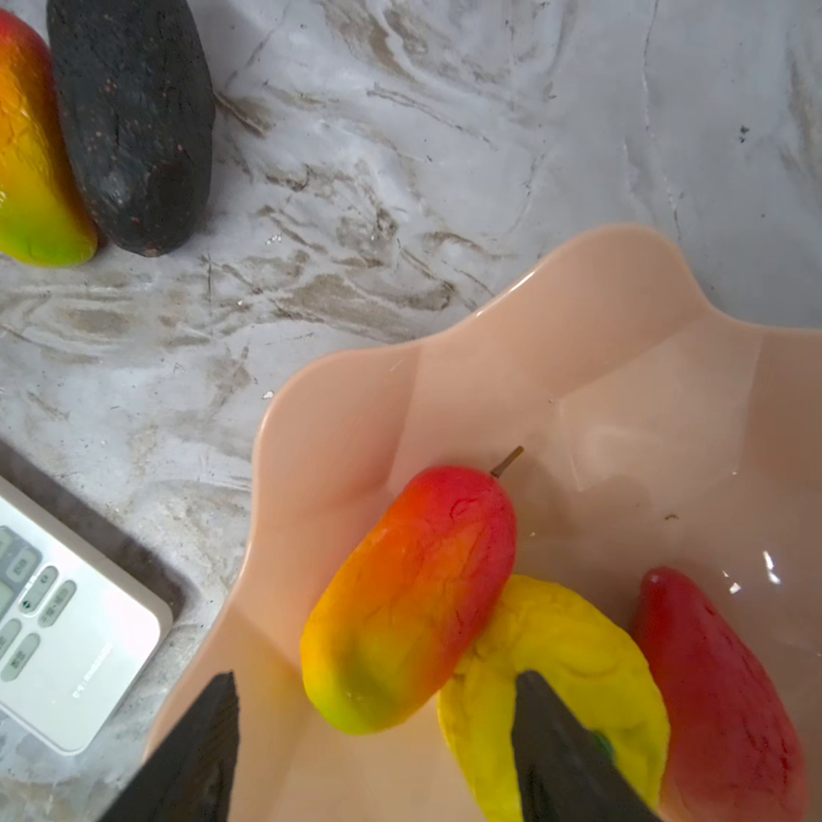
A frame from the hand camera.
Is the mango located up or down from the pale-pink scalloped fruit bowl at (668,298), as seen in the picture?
down
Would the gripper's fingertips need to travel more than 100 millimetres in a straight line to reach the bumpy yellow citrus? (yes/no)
no
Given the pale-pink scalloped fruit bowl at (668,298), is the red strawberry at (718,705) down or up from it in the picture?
down
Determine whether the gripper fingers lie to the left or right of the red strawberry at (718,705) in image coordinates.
left
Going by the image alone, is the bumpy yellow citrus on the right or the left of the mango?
right
